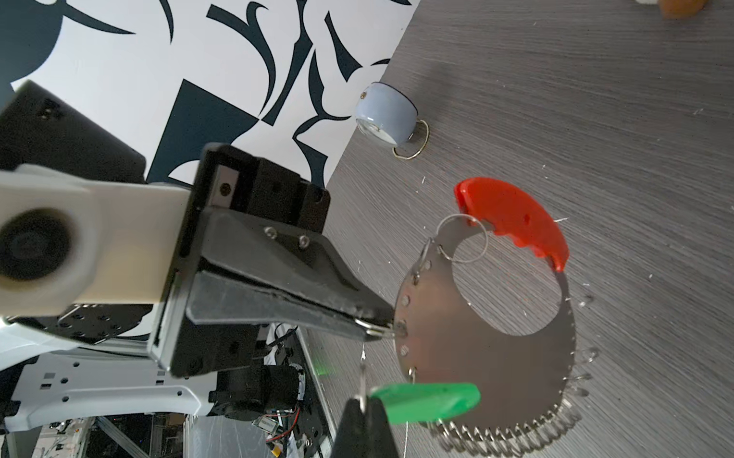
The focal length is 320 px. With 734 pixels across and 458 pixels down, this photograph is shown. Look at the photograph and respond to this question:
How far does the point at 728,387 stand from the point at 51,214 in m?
0.346

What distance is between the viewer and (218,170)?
15.3 centimetres

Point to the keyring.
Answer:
[486, 244]

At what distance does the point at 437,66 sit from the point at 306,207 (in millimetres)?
418

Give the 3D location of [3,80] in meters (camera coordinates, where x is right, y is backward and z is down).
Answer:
(-0.511, -0.456, -0.198)

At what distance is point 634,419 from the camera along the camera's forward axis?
227 mm

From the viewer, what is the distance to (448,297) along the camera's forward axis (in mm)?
138

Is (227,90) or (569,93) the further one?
(227,90)

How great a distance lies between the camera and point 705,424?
0.202m

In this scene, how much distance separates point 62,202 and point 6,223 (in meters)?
0.012

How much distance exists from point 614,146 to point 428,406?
294mm

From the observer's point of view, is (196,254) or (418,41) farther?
(418,41)

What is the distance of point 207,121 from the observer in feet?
1.944

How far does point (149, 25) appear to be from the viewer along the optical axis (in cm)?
49.6

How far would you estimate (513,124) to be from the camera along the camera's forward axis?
36.8 centimetres

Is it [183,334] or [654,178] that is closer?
[183,334]

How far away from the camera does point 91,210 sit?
100mm

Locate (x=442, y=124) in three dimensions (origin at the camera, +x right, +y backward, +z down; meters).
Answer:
(0.107, -0.457, -0.140)
